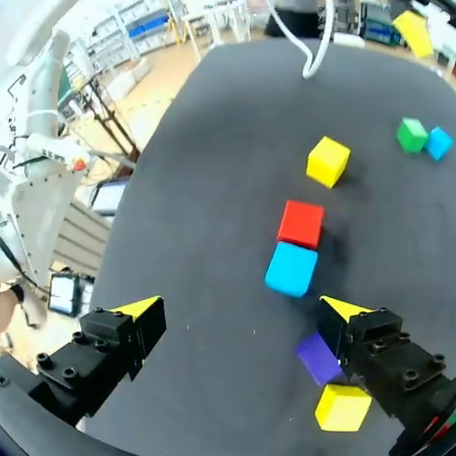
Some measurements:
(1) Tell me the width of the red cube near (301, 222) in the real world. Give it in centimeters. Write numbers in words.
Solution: three centimetres
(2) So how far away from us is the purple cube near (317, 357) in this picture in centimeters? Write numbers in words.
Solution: eleven centimetres
